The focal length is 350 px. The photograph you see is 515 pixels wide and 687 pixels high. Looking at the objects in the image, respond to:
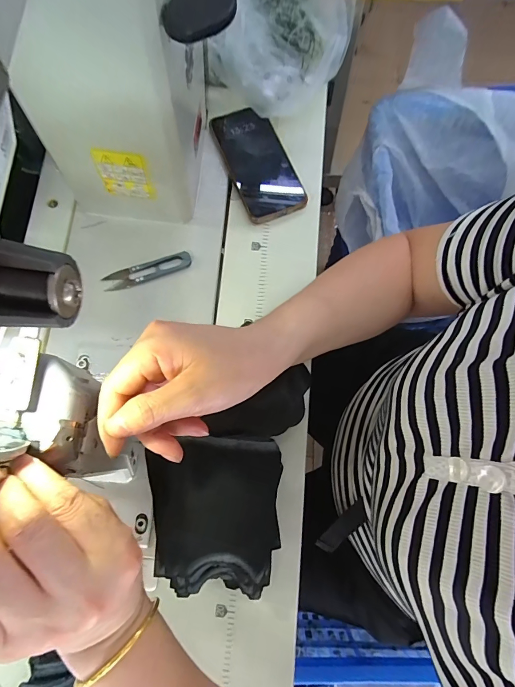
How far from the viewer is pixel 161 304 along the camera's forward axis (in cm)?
41.6

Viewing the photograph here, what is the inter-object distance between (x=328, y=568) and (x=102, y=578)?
395 millimetres

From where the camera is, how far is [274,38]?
0.478m

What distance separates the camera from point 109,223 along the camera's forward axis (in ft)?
1.407

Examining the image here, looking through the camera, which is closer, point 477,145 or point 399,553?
point 399,553

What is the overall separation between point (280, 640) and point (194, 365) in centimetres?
29.6

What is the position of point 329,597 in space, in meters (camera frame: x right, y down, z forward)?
(0.094, 0.345, 0.438)

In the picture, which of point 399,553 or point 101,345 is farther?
point 101,345

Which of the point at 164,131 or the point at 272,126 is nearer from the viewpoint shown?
the point at 164,131

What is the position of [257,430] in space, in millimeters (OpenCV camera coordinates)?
(-1, 85, 323)

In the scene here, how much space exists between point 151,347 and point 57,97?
228mm

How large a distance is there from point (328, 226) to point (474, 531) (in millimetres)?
1256

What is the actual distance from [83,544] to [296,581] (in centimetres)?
25.3

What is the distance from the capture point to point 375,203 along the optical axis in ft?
2.162

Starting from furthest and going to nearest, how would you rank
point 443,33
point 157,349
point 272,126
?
point 443,33 → point 272,126 → point 157,349

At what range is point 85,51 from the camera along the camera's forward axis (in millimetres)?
252

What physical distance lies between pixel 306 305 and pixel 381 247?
0.445ft

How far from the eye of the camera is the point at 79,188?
39.4 centimetres

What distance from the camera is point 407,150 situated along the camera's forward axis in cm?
75.5

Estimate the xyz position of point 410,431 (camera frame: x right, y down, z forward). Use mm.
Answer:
(111, 68, 251)

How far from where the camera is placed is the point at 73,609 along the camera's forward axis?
0.147 metres

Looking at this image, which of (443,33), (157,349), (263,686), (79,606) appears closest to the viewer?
(79,606)

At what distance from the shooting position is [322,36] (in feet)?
1.639
